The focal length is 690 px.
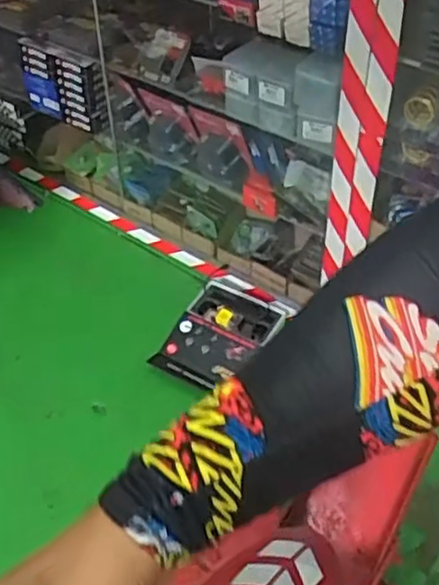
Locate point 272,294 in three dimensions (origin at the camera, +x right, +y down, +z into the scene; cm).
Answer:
(13.5, 0.2, 177.5)

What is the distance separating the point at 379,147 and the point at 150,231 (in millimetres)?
801

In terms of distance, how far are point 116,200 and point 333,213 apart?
0.749m

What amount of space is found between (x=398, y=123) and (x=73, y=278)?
3.843 feet

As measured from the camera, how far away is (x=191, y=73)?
1556 millimetres

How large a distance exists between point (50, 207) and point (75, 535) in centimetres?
183.7

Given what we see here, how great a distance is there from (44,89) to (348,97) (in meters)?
0.956

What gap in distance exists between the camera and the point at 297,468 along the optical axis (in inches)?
15.03

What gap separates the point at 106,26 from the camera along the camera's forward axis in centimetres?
182.5

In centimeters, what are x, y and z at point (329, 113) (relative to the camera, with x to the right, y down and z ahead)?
(21.9, -35.6, 133.7)

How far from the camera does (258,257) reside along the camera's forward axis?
177.7 centimetres

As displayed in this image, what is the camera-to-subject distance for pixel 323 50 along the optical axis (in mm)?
1253

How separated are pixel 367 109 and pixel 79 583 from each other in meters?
1.081

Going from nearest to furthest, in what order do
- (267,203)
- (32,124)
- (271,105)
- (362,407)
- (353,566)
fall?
(362,407) → (353,566) → (271,105) → (267,203) → (32,124)

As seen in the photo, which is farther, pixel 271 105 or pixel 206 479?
pixel 271 105

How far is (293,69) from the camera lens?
4.306 feet

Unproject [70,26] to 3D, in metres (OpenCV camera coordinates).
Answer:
(-0.400, -0.710, 1.769)

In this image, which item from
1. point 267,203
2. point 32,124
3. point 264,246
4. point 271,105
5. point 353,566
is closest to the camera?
point 353,566

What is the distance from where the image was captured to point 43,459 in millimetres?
1630

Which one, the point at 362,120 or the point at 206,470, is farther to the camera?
the point at 362,120

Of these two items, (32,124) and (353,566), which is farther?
(32,124)

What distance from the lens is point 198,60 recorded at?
1.541 meters

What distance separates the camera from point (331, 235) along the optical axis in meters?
1.490
